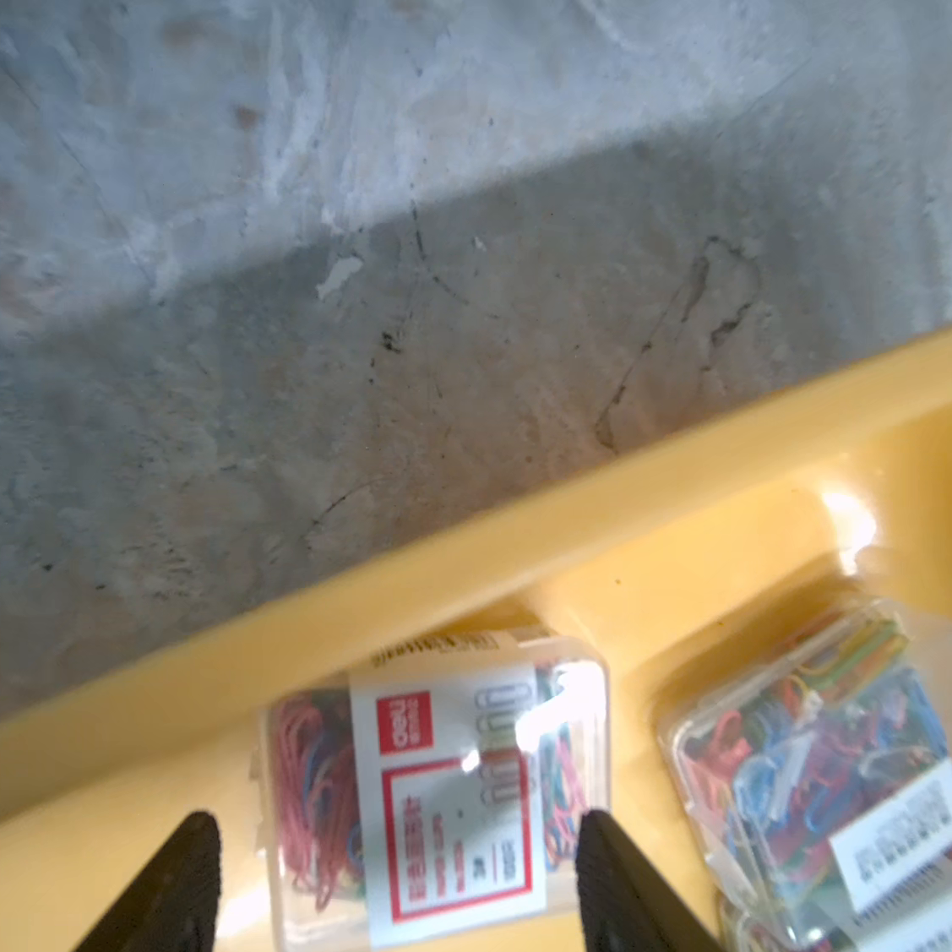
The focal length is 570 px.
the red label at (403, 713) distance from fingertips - 0.7 inches
